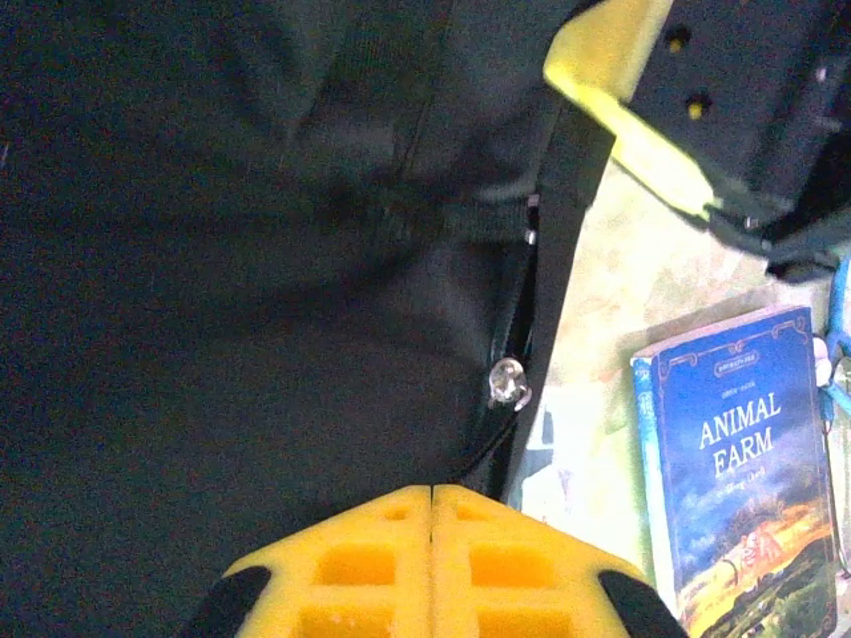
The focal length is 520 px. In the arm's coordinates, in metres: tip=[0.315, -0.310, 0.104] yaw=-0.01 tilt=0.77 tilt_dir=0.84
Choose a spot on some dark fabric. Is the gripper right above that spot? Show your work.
Dark fabric: pixel (249, 351)
Going straight down, the gripper lands at: (290, 418)
Error right in the picture ≈ -0.013 m
Error up in the picture ≈ 0.022 m
Picture right, in the arm's axes = (cos(yaw), sin(yaw)) = (cos(-0.01), sin(-0.01)) = (1.000, -0.010)
Picture up, in the arm's axes = (-sin(yaw), cos(yaw)) = (0.010, 1.000)
Move = error right × picture right + error up × picture up = -0.013 × (1.000, -0.010) + 0.022 × (0.010, 1.000) = (-0.013, 0.022) m
Goal = tip + move = (0.315, -0.310) + (-0.013, 0.022) = (0.302, -0.288) m
Length of the move = √((-0.013)² + 0.022²) = 0.026 m
Lined up (within 0.02 m)? 0.026 ≥ 0.02, so no
